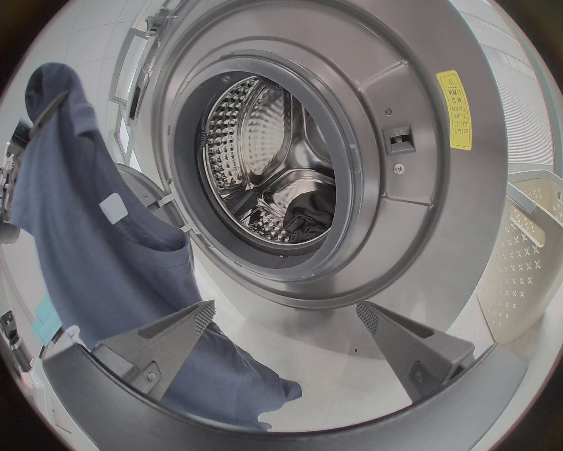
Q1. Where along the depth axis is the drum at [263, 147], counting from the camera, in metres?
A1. The drum at [263, 147] sits about 0.454 m away.

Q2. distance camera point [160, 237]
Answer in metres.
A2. It's roughly 0.143 m from the lens.

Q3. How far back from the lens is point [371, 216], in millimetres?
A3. The camera is 123 mm from point [371, 216].

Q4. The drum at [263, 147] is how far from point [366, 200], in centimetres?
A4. Best guess: 42.7 cm.

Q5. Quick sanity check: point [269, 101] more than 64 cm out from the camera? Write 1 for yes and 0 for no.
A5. 0

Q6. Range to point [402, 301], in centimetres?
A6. Point [402, 301] sits about 14.6 cm away.

